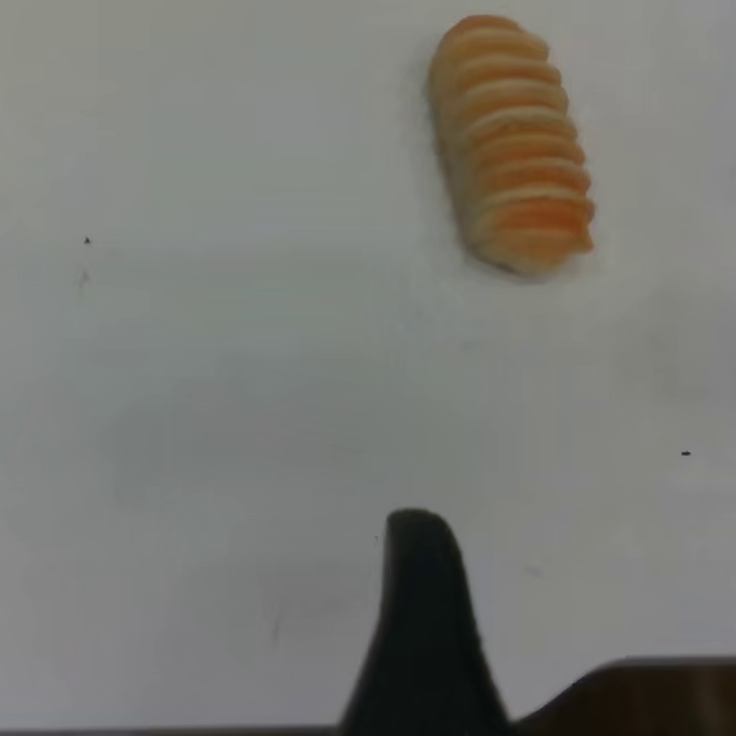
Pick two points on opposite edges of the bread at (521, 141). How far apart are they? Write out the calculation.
Actual size: about 6.6 cm
Opposite edges: (442, 164), (575, 127)
Size in the image = sqrt((575 - 442)^2 + (164 - 127)^2) = 138 px
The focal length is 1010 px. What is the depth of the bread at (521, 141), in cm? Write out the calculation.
Distance = focal length * actual size / size in the image = 1010 * 6.6 / 138 = 48.3 cm
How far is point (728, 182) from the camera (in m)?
0.53
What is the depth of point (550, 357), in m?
0.48
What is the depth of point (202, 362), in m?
0.47
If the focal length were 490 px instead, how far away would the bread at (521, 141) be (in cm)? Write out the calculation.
Distance = focal length * actual size / size in the image = 490 * 6.6 / 138 = 23.4 cm
